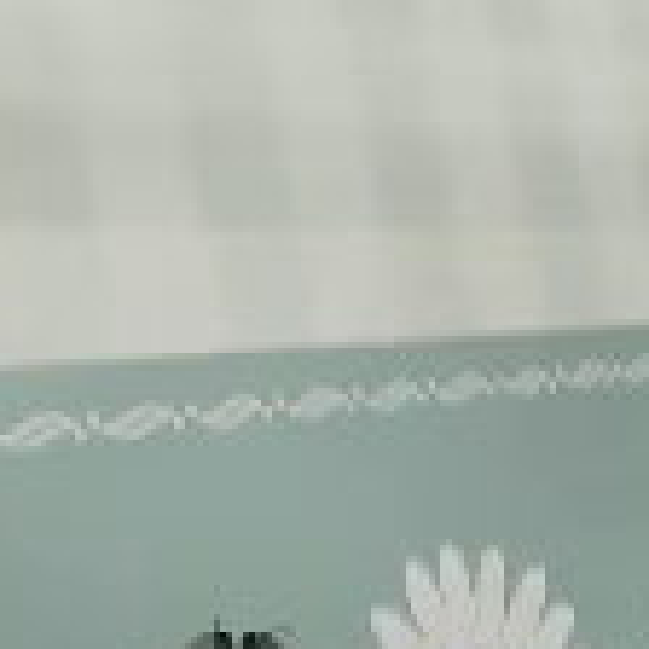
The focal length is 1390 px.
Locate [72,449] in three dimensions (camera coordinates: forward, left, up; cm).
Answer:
(39.1, 7.1, -3.5)

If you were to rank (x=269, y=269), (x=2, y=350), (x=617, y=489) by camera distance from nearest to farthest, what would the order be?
(x=2, y=350) < (x=269, y=269) < (x=617, y=489)

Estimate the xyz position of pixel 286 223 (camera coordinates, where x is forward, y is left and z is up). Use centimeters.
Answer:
(46.5, 1.3, 3.3)

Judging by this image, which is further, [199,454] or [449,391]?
[449,391]

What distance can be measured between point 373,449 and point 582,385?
0.372ft

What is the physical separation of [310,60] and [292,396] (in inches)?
4.76

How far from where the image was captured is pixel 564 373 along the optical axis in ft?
1.76

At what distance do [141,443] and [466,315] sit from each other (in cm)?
15.1

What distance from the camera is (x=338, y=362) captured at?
46.4cm

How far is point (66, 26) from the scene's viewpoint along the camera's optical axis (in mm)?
428

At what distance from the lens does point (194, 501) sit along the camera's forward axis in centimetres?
41.3

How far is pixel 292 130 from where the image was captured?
0.48m

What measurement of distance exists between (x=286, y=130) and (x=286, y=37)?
34 millimetres

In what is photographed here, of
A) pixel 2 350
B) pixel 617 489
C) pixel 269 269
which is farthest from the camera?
pixel 617 489

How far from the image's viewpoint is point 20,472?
379mm

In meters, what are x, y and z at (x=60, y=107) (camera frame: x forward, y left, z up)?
(0.419, 0.078, 0.064)

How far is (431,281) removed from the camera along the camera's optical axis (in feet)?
1.65

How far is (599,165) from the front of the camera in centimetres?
58.1

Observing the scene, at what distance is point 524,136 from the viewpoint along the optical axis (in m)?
0.55

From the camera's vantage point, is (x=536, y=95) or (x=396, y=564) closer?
(x=396, y=564)

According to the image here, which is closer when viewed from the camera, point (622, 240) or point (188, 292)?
point (188, 292)

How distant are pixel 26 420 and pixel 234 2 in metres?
0.17

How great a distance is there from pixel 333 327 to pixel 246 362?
4.0 cm
